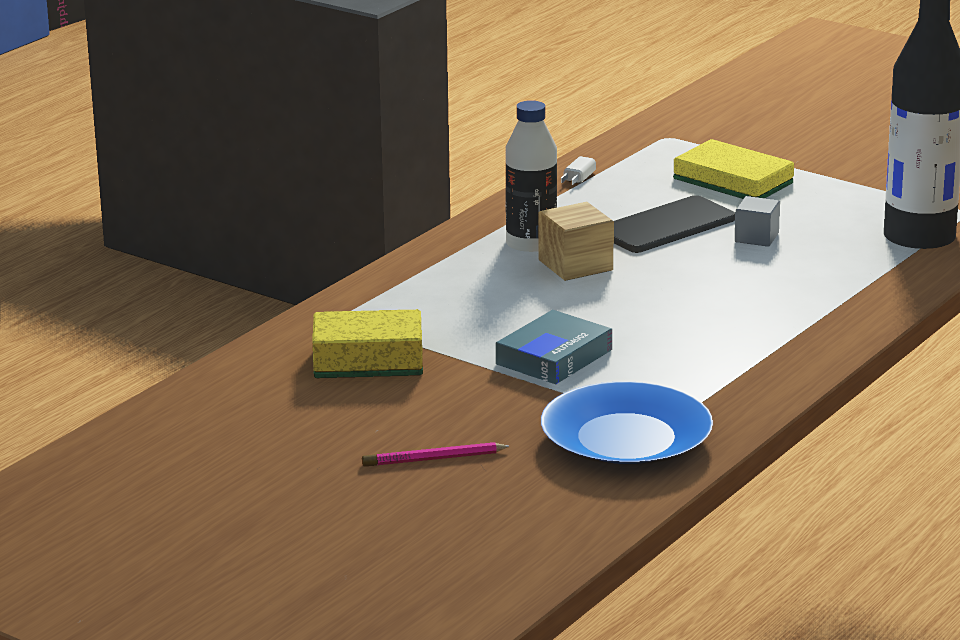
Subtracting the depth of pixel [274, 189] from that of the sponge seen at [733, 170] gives -1.20 m.
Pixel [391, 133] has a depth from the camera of 3.89 m.
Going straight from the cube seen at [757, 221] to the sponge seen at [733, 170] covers 0.15 m.
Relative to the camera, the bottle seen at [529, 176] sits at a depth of 2.68 m.
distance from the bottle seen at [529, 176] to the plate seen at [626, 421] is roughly 0.41 m
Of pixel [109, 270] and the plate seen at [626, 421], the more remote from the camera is pixel [109, 270].
